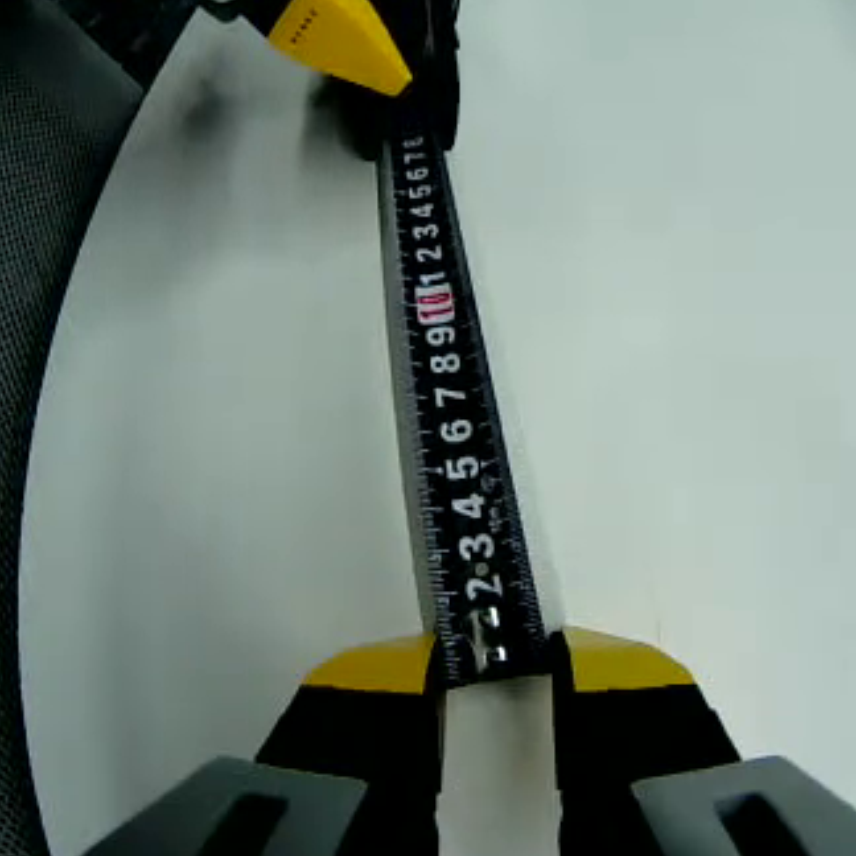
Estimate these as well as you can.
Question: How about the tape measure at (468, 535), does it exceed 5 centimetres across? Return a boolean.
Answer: false

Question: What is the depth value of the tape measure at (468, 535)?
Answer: approximately 13 centimetres

